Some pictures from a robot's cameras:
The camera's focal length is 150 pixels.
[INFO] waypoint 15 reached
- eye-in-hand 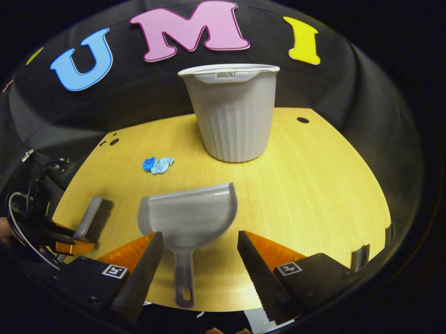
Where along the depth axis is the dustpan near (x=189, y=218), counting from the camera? 24.8 cm
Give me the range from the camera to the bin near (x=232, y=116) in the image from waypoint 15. 25.5 cm
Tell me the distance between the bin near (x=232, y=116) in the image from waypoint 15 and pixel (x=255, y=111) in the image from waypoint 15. 4.5 cm
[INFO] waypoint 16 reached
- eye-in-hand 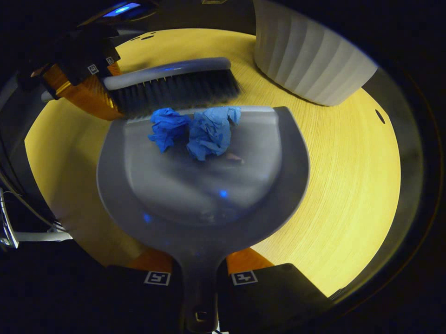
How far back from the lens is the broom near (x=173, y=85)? 12.1 cm
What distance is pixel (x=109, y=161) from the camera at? 12.2 cm
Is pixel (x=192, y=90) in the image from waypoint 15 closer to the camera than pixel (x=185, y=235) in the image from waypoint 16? Nope
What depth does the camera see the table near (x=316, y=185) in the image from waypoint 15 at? 27.7 cm
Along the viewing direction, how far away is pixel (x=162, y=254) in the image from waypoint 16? 8.9 cm
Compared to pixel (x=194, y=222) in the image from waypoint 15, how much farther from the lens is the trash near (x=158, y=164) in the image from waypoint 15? 10.9 cm
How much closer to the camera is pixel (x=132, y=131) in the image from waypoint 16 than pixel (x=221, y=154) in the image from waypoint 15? 19.0 cm
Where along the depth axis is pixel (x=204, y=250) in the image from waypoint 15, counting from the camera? 20.3 cm
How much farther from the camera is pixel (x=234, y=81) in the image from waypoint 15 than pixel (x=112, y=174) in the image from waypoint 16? 7.7 cm
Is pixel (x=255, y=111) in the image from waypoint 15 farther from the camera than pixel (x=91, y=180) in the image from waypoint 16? Yep
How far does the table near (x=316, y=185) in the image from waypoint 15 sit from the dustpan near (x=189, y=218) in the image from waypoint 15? 27.6 cm
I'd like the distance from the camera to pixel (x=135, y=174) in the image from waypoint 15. 35.3 cm
